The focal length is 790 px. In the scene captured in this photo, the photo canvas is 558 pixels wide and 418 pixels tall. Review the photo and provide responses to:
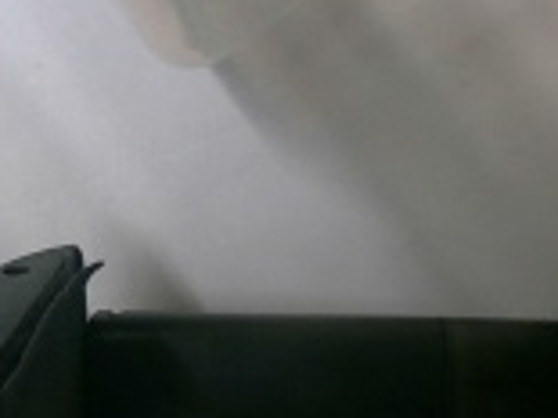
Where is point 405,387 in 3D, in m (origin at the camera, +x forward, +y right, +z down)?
(0.088, 0.014, 0.020)

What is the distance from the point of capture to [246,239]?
0.115 m

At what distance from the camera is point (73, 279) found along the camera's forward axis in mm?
87

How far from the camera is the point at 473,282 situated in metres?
0.114

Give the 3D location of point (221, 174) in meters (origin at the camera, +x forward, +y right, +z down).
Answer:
(0.118, -0.009, -0.005)

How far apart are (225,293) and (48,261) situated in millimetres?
32

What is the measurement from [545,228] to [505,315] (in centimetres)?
1.4

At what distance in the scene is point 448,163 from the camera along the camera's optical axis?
118 millimetres

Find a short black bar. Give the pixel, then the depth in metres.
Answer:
(318, 383), 0.088 metres

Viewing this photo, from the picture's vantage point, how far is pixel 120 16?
0.124m

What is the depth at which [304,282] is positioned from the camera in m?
0.114

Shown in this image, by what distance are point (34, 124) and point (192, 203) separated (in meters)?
0.027

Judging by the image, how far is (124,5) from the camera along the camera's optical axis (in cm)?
12.4

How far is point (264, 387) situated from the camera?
8.8 cm
